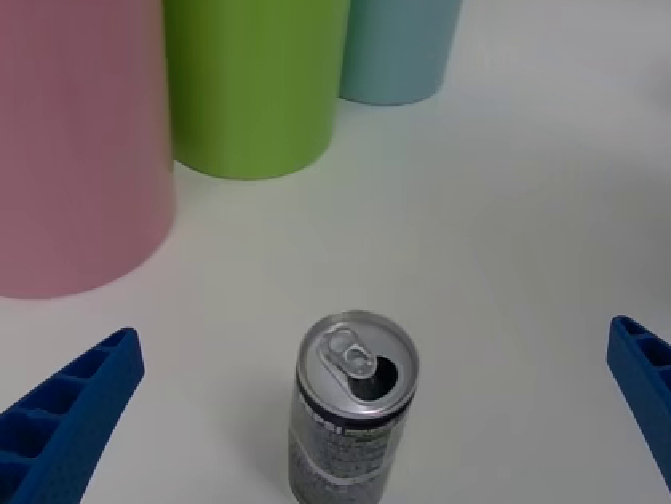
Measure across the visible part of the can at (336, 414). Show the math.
Real size ≈ 4.8 cm
Endpoints: (293, 408), (404, 424)
Size in pixels = √((404 − 293)² + (424 − 408)²) = 112 px
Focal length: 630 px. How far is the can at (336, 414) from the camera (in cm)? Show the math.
Depth = focal length × real size ÷ size in pixels = 630 × 4.8 ÷ 112 = 27.0 cm
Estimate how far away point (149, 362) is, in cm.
36.4
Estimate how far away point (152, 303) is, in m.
0.396
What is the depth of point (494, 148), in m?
0.574
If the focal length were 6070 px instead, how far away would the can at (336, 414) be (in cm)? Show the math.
Depth = focal length × real size ÷ size in pixels = 6070 × 4.8 ÷ 112 = 260.1 cm
